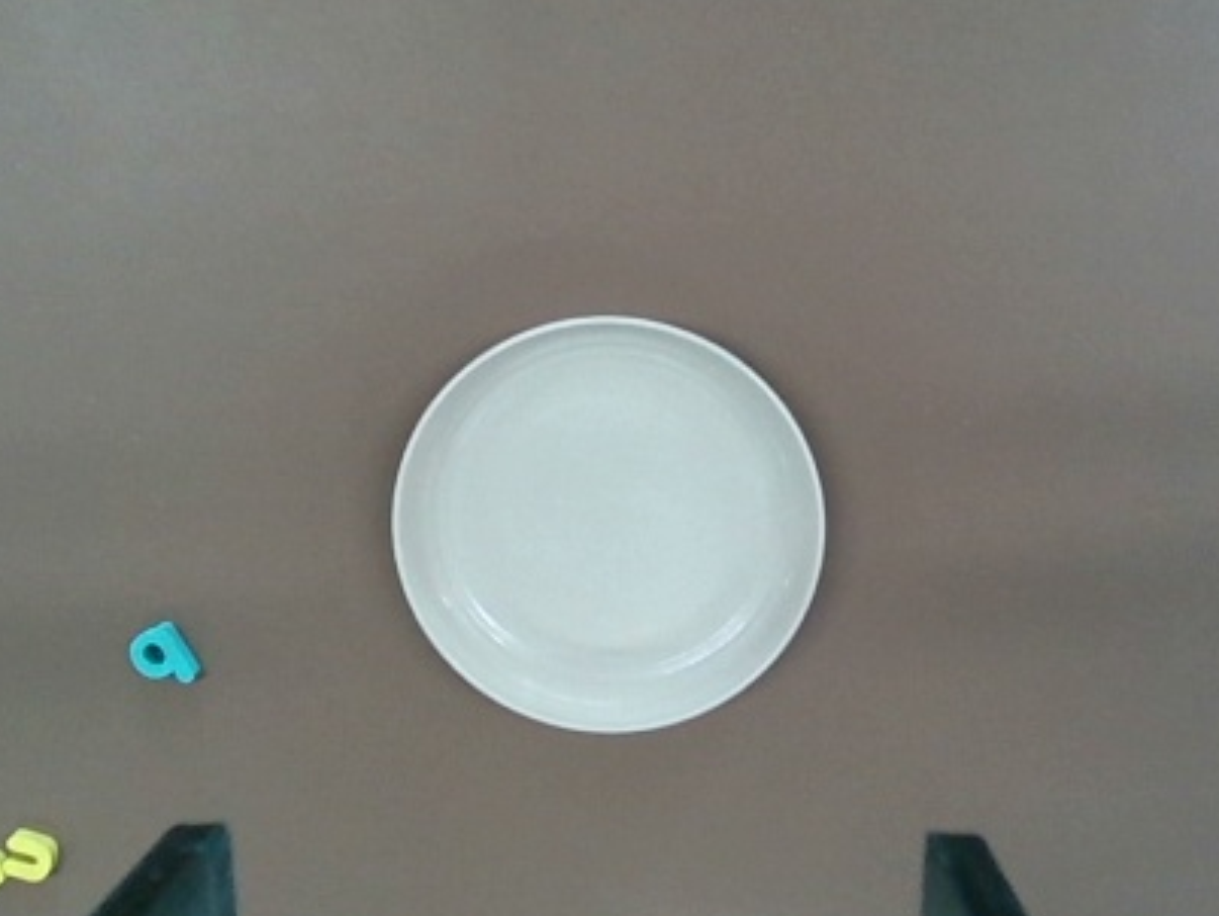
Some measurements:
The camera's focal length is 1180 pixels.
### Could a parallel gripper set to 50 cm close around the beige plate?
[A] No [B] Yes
[B] Yes

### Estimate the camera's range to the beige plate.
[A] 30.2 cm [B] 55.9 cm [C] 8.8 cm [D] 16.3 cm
[B] 55.9 cm

